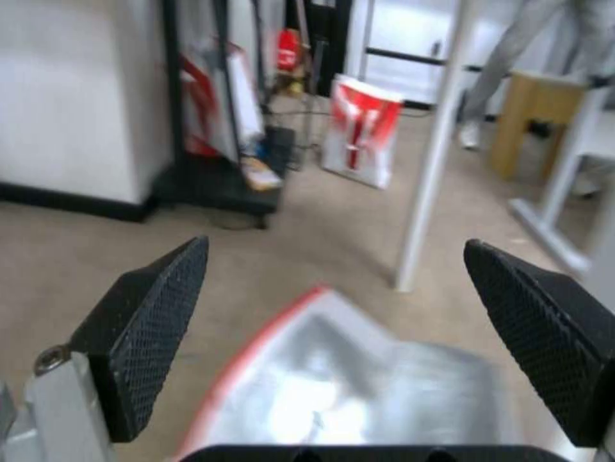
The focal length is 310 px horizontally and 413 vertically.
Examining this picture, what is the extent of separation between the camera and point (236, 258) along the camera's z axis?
0.87 meters

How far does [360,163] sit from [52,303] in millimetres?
1067

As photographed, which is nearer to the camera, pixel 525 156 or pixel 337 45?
pixel 525 156

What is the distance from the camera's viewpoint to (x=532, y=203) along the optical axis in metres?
1.46

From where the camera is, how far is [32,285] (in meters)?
0.71

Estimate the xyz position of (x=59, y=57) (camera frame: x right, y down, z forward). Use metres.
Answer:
(-0.622, -0.328, 0.774)

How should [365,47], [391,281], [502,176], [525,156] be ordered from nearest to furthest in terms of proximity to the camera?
[391,281], [502,176], [525,156], [365,47]

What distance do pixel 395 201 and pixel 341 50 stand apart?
165.2 centimetres

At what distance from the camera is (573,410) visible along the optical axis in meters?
0.07

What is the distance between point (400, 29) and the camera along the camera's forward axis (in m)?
2.57

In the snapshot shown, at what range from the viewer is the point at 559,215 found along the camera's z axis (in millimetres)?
1357

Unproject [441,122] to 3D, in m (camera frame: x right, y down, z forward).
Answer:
(0.291, -0.178, 0.672)

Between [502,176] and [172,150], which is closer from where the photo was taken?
[172,150]

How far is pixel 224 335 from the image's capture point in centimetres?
67.2

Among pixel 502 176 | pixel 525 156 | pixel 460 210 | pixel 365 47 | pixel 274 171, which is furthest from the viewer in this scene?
pixel 365 47

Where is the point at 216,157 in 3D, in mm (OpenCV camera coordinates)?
(-334, -204, 1142)

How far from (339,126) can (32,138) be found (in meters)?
1.02

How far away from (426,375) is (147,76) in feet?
3.13

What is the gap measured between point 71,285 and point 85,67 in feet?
1.34

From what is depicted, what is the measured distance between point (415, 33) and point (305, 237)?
7.251 feet

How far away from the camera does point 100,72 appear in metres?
0.78

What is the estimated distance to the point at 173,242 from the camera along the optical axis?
0.89 m

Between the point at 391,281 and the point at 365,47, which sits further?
the point at 365,47
